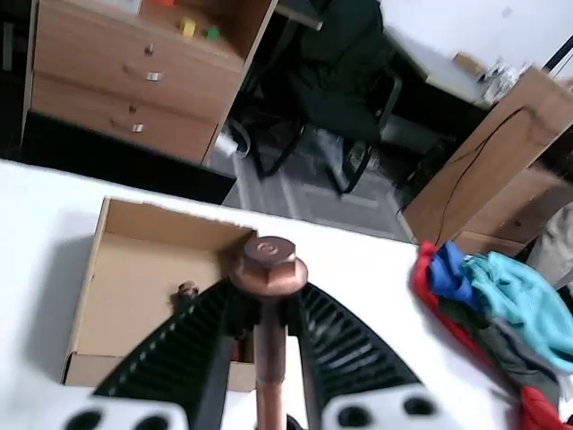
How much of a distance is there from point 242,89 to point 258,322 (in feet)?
6.92

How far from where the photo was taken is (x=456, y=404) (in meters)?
0.45

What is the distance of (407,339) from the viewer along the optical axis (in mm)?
488

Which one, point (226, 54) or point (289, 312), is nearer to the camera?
point (289, 312)

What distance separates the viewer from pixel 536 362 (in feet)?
1.63

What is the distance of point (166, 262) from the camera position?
40.9 cm

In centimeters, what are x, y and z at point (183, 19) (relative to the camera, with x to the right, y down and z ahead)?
(-27.9, -53.0, 110.0)

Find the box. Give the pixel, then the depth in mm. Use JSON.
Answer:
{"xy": [171, 219], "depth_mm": 402}

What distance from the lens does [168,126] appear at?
1231 mm

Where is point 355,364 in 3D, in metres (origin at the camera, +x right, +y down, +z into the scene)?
(0.015, 0.033, 0.090)

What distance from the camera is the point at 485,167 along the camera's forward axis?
179.9 centimetres

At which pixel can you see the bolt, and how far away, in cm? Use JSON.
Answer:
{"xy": [267, 332], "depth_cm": 12.5}

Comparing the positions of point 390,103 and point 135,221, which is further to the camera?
point 390,103

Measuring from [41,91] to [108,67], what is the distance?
0.637 feet

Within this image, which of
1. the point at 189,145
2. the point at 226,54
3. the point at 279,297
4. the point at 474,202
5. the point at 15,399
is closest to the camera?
the point at 279,297

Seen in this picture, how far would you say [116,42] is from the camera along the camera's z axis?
3.342ft

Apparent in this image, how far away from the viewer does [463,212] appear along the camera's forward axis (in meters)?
1.87

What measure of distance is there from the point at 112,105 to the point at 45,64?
0.18m

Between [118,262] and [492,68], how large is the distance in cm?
250.3
